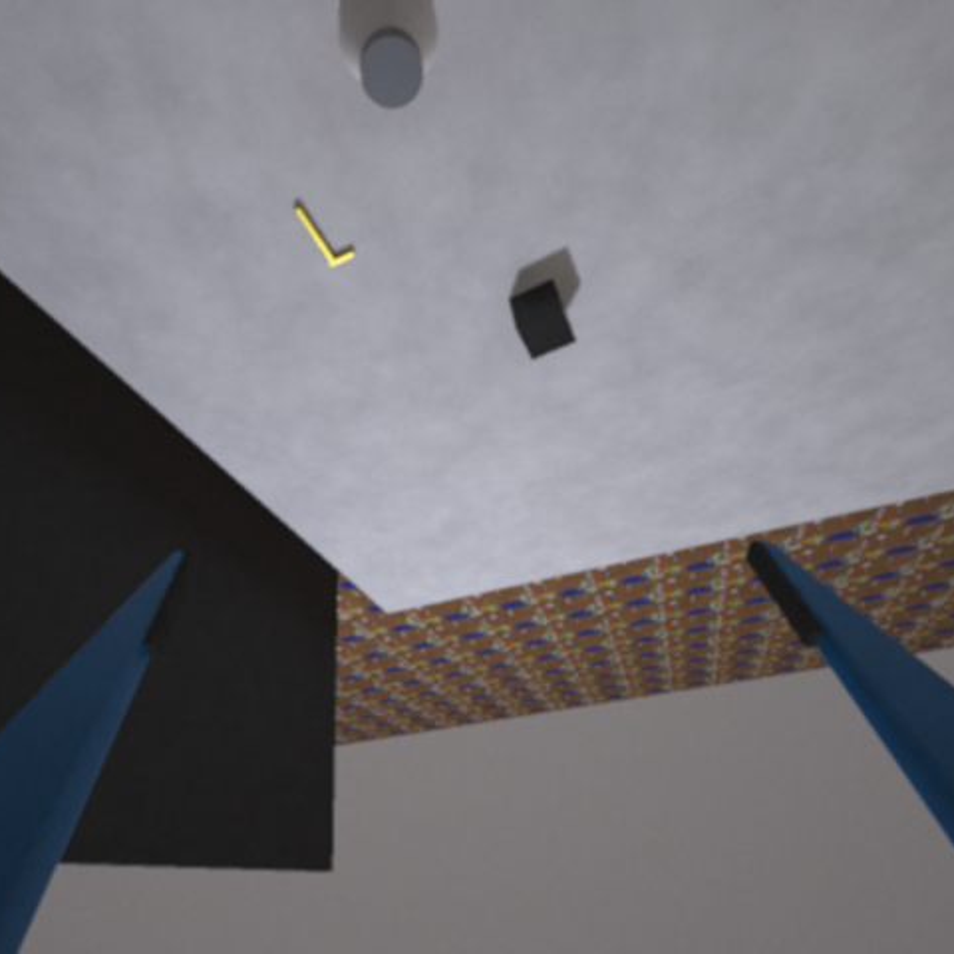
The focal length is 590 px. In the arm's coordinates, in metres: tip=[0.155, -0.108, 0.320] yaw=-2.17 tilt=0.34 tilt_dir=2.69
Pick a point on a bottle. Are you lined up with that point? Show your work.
Bottle: pixel (388, 46)
Where the gripper would land: (405, 46)
Gap right in the image ≈ -0.008 m
Gap up in the image ≈ -0.001 m
Image right, in the arm's axes = (cos(yaw), sin(yaw)) = (cos(-2.17), sin(-2.17)) = (-0.564, -0.826)
Image up, in the arm's axes = (-sin(yaw), cos(yaw)) = (0.826, -0.564)
Move = gap right * image right + gap up * image up = -0.008 * (-0.564, -0.826) + (-0.001) * (0.826, -0.564) = (0.004, 0.007) m
Goal = tip + move = (0.155, -0.108) + (0.004, 0.007) = (0.159, -0.101) m
Length of the move = sqrt(0.004^2 + 0.007^2) = 0.008 m
Lined up (within 0.02 m)? 0.008 < 0.02, so yes
